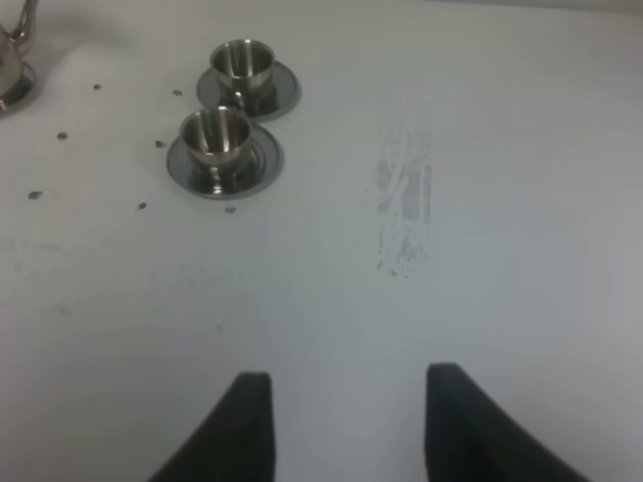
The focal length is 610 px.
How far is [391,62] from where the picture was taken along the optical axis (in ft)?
2.042

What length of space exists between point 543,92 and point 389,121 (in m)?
0.155

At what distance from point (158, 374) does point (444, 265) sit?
21.8 centimetres

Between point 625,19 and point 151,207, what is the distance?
1.790 ft

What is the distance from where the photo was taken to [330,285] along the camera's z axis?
0.447 metres

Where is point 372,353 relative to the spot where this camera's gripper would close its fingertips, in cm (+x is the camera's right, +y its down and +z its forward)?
(3.0, 4.5, 29.2)

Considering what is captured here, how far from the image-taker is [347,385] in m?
0.397

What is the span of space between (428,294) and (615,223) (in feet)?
0.553

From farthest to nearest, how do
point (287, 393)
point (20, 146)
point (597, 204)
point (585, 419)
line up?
point (20, 146) > point (597, 204) > point (287, 393) > point (585, 419)

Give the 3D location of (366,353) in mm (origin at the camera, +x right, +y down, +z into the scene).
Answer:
(29, 75, 412)

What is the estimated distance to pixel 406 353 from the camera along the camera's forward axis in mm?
412

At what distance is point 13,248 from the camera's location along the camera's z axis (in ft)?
1.535

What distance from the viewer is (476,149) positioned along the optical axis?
21.31 inches

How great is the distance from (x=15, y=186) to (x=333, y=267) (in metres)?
0.274

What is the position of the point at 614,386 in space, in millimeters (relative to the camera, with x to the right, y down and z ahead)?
(186, 92, 396)

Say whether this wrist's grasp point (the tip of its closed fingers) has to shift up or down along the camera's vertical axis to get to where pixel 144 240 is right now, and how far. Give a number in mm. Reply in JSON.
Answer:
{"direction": "up", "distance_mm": 31}

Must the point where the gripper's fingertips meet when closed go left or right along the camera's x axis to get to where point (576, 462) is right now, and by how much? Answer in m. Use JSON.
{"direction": "right", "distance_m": 0.040}

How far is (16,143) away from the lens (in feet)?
1.780

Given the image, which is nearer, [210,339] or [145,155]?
[210,339]

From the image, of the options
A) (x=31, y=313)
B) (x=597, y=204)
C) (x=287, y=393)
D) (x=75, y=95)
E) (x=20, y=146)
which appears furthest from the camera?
(x=75, y=95)

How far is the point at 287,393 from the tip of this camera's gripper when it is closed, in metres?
0.283

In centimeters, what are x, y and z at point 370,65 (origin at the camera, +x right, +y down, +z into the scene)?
(4.7, -17.8, 62.0)

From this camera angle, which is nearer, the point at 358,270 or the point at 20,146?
the point at 358,270

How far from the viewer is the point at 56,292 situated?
0.443 metres

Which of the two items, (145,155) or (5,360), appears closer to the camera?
(5,360)

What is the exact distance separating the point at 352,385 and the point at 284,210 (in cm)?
16.1

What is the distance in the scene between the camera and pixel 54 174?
51.9 cm
